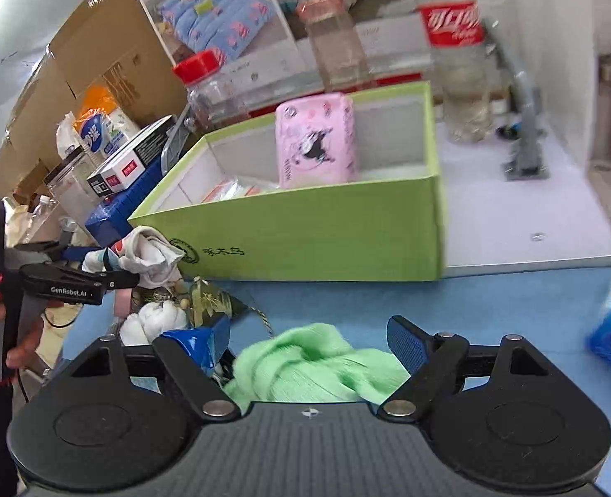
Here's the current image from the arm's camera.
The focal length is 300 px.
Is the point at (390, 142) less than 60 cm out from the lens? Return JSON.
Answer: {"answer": true}
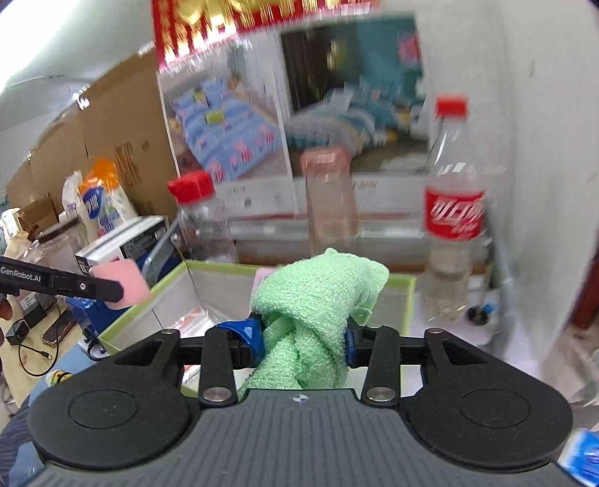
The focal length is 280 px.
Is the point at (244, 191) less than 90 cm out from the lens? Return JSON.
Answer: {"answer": true}
